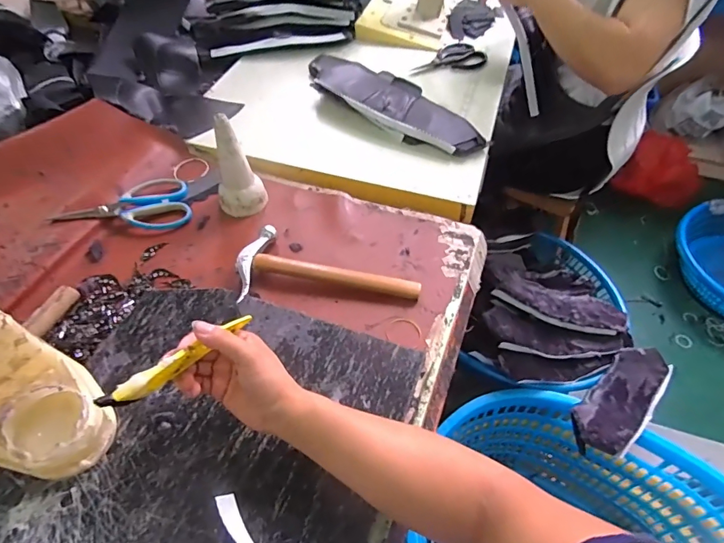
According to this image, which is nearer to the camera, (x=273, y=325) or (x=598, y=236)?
(x=273, y=325)

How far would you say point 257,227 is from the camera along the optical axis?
0.643 meters

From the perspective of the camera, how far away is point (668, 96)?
1.787 metres

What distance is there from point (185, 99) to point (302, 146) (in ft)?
0.869

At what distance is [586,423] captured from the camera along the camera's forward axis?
699mm

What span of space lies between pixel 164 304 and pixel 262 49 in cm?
64.6

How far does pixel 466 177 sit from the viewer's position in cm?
68.1

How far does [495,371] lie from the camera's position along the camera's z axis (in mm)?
804

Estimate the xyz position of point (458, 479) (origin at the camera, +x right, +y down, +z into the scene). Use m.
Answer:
(0.082, 0.175, 0.345)

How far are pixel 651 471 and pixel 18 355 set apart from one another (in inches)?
39.83

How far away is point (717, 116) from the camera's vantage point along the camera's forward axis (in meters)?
1.720

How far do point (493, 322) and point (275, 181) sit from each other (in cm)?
47.2

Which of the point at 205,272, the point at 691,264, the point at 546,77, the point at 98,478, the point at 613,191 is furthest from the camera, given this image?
the point at 613,191

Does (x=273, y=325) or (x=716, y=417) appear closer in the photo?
(x=273, y=325)

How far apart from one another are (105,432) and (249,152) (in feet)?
1.562

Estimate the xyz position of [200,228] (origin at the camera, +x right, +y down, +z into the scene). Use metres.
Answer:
(-0.239, -0.062, 0.641)

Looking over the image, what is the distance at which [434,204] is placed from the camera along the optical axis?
0.665m

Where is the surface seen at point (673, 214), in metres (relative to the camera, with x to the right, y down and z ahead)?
(1.156, -0.208, 1.561)

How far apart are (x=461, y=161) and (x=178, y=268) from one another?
1.534ft

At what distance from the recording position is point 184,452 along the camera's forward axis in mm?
419

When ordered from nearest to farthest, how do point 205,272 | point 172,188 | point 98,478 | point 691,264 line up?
point 98,478, point 205,272, point 172,188, point 691,264

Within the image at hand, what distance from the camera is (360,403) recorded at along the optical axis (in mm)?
446
